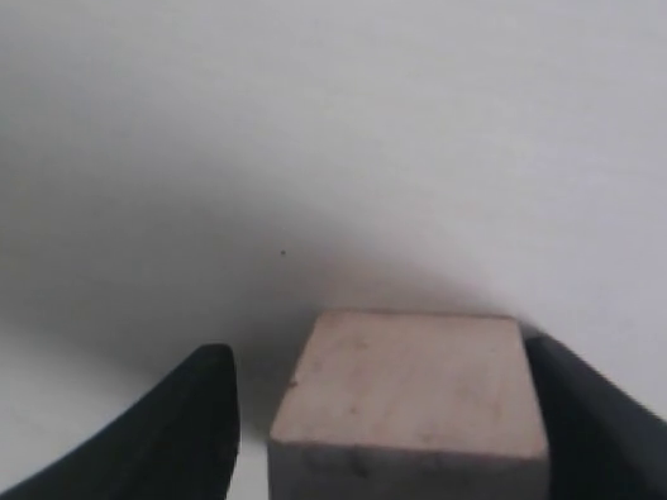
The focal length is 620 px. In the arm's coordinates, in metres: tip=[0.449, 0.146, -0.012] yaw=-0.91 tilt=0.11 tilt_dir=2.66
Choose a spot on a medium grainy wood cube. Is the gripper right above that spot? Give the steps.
Medium grainy wood cube: at (409, 438)
Spot straight below the gripper: (380, 389)
Offset right in the image: about 0.006 m
Offset up in the image: about 0.016 m (measured parallel to the ground, though from here the point appears below the landing spot)
Image right, in the arm's axes = (cos(yaw), sin(yaw)) = (cos(-0.91), sin(-0.91)) = (0.614, -0.790)
Image up, in the arm's axes = (-sin(yaw), cos(yaw)) = (0.790, 0.614)
Move = offset right * image right + offset up * image up = 0.006 * (0.614, -0.790) + 0.016 * (0.790, 0.614) = (0.016, 0.005) m
Target = tip + move = (0.449, 0.146) + (0.016, 0.005) = (0.465, 0.151) m
Length of the move = sqrt(0.016^2 + 0.005^2) = 0.017 m
Lined up (within 0.02 m)? 0.017 < 0.02, so yes
